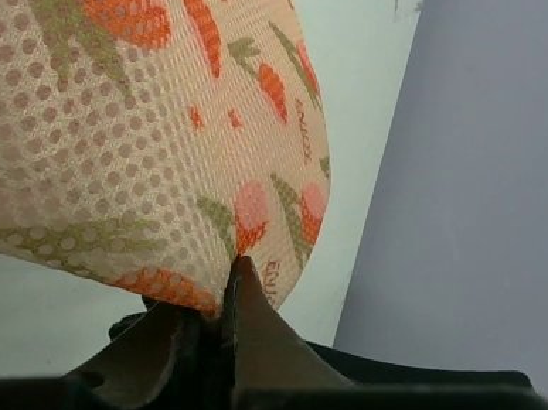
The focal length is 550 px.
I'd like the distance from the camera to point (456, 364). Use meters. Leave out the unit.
0.681
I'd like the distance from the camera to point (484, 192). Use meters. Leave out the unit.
0.663
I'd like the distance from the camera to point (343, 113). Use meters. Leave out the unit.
0.503
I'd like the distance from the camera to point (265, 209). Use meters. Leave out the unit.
0.144
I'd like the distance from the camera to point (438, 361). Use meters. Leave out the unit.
0.690
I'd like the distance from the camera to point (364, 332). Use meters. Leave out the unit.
0.731
